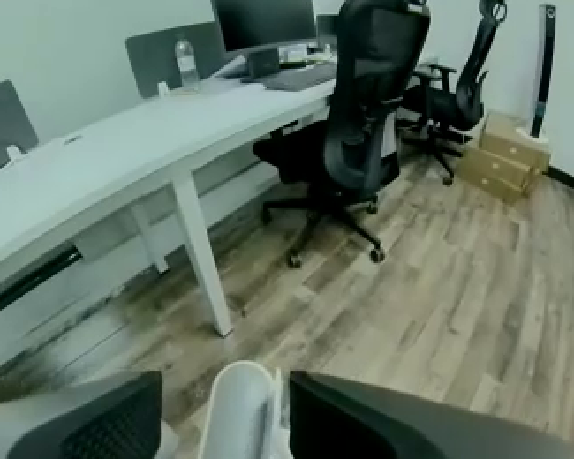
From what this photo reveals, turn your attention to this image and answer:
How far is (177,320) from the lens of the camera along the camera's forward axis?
1007 millimetres

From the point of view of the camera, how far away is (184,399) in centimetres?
76.1

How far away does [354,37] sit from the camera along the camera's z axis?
64.2cm

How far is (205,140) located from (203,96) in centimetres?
43.1

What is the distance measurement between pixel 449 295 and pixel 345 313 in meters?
0.475

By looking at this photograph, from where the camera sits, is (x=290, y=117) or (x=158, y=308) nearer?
(x=290, y=117)

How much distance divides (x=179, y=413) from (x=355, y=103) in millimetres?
1191

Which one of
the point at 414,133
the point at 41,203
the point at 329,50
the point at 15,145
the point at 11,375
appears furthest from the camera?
the point at 414,133

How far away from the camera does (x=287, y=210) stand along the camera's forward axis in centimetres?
157.8

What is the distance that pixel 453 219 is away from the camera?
1.479 metres

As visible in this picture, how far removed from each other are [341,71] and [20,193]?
2.879 ft

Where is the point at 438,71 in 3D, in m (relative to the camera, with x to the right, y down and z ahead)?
(1.214, -1.194, 1.853)

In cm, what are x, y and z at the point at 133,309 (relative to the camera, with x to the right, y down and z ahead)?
(-68.5, 37.0, 103.7)

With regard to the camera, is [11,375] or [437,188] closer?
[11,375]

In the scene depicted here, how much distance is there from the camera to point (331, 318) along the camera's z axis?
1.027m

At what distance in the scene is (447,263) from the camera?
123.1 cm

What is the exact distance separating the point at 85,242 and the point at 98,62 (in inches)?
34.71

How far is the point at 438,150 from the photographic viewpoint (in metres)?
1.958

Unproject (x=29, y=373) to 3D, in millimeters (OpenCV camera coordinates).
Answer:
(-1104, 651, 725)

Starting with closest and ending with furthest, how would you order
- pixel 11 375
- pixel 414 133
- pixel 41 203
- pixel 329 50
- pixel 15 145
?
1. pixel 41 203
2. pixel 15 145
3. pixel 11 375
4. pixel 329 50
5. pixel 414 133

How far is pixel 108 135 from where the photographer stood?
0.602 m

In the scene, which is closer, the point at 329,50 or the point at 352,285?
the point at 352,285

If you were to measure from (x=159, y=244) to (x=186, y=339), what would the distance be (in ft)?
1.943
